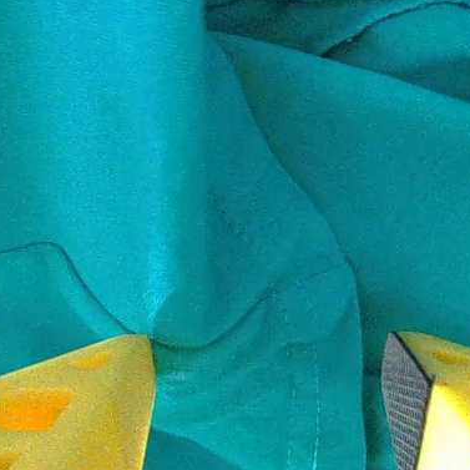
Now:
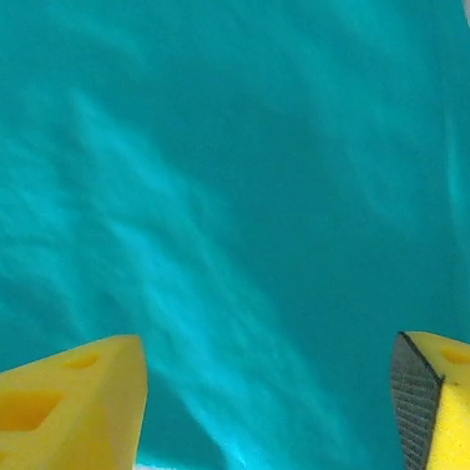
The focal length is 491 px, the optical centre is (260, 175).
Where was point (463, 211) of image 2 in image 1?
out of view
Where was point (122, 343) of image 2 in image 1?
on the gripper
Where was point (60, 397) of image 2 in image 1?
on the gripper
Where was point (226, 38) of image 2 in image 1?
out of view
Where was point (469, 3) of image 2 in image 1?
out of view
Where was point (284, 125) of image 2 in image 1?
out of view
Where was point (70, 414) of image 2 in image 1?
on the gripper
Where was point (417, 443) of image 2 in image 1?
on the gripper
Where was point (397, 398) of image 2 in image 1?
on the gripper
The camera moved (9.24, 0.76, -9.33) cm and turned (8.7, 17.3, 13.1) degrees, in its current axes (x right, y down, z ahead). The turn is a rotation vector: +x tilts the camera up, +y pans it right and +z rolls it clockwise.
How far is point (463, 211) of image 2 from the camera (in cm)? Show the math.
In image 1: out of view, so can't triangulate
Depth by eye ≈ 18.2 cm
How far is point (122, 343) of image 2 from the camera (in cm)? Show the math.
In image 1: it moves with the camera, so can't triangulate
Depth by eye ≈ 8.5 cm
